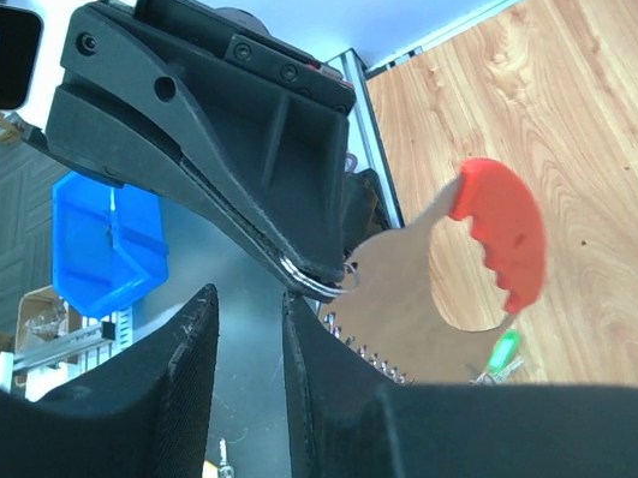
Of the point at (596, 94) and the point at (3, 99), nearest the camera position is the point at (3, 99).
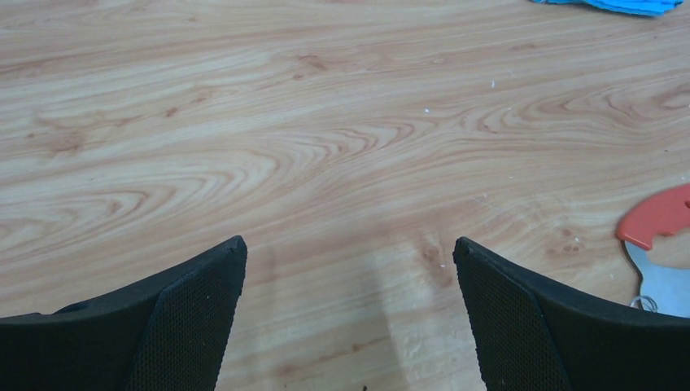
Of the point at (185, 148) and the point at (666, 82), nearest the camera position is the point at (185, 148).
